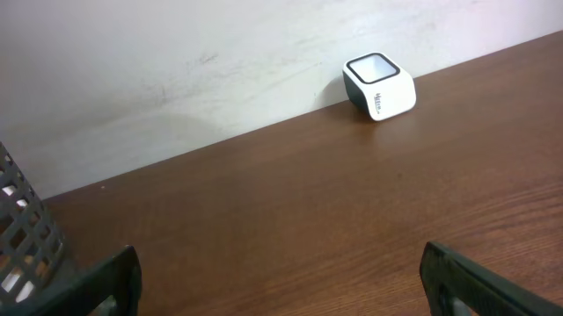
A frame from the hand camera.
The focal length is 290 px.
> Could you tell me how far to the left or right the grey slotted basket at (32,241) is from the fingers? Give it in mm. Number only. Positive means right.
-297
> From the tips of the fingers, how far forward along the approach axis is the grey slotted basket? Give it in mm. Number only.
185
